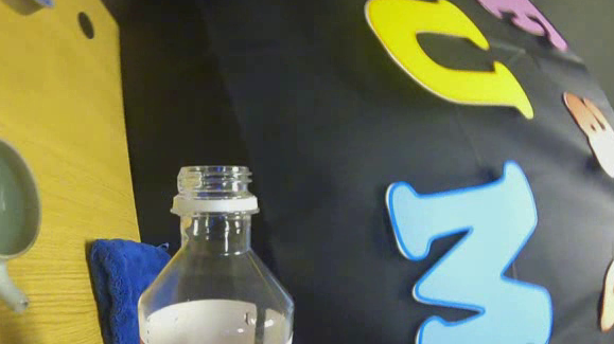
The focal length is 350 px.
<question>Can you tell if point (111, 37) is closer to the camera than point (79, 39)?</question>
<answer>No.</answer>
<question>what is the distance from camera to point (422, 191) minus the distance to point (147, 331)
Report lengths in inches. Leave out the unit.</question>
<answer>15.1</answer>
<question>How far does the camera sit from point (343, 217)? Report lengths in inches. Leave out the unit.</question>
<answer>17.4</answer>
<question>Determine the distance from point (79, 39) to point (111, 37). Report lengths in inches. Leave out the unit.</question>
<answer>5.9</answer>
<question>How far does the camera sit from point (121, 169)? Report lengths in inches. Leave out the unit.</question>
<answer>16.8</answer>
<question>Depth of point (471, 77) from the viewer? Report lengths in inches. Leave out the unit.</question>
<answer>21.7</answer>
